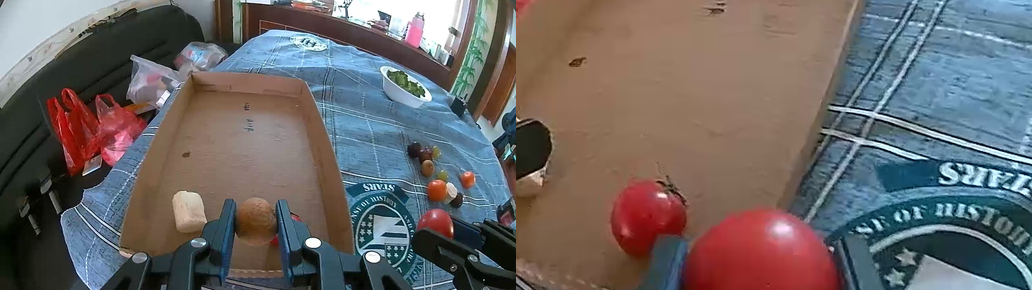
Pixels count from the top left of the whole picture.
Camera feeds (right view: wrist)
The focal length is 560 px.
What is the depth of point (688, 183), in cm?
26.0
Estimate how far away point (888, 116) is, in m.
0.258
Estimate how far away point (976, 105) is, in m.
0.247
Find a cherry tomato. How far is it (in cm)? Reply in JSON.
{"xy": [648, 216], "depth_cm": 22.4}
